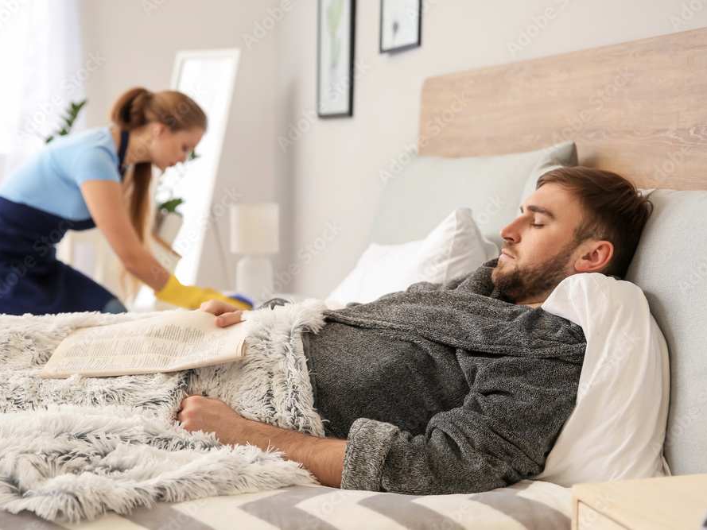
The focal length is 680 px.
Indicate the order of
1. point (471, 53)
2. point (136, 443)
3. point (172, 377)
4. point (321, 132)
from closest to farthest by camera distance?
point (136, 443), point (172, 377), point (471, 53), point (321, 132)

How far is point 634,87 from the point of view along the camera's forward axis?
1384 millimetres

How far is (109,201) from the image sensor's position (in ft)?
6.54

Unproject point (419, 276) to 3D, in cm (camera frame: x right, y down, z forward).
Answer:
(15, 3, 154)

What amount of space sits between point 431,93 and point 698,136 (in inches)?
38.8

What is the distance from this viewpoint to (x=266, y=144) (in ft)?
12.4

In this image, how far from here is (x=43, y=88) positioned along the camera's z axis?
3419mm

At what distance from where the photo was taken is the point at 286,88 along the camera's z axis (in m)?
3.57

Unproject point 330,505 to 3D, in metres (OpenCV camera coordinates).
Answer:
(-0.03, 0.30, 0.84)

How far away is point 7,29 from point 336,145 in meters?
1.76

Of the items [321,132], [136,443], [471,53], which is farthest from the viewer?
[321,132]

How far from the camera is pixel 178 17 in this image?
12.0ft

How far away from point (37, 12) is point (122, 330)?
2771mm

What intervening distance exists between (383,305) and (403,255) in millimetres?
480

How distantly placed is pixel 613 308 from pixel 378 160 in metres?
1.64

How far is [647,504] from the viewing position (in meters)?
0.70

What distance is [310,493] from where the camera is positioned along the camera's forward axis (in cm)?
89

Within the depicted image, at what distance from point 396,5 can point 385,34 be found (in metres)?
0.12

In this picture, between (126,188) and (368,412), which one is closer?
(368,412)

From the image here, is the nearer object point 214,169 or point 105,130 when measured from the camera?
point 105,130

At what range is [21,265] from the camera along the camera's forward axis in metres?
2.01

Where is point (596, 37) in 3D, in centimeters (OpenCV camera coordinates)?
(56, -52, 154)

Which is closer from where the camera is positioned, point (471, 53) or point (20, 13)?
point (471, 53)
